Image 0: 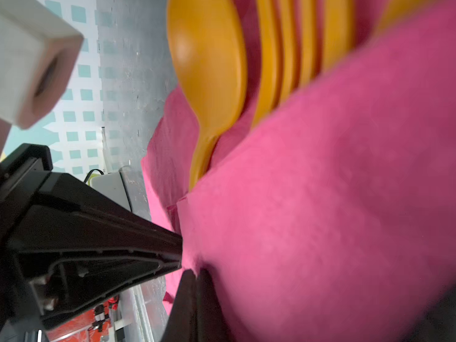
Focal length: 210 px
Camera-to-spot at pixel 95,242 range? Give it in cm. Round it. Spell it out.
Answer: nine centimetres
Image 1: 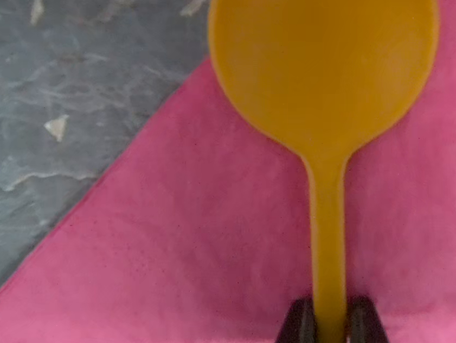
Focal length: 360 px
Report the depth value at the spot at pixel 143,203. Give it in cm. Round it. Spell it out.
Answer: ten centimetres
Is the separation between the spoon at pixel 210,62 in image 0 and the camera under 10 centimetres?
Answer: yep
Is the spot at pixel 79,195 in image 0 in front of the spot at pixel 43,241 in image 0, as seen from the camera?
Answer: nope
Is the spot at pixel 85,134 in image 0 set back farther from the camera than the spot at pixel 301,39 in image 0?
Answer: yep
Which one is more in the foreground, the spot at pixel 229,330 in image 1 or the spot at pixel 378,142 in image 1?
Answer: the spot at pixel 378,142 in image 1
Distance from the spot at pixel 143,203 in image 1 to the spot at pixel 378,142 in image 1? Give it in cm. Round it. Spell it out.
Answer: six centimetres
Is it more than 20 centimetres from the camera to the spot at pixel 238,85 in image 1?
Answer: nope
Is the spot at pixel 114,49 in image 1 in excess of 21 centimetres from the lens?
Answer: nope
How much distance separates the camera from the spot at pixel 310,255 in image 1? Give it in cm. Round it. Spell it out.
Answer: nine centimetres
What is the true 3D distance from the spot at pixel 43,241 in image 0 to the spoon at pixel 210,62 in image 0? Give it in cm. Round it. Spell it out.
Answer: nine centimetres
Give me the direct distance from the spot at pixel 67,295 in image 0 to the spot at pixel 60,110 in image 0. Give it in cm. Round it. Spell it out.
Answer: sixty-one centimetres
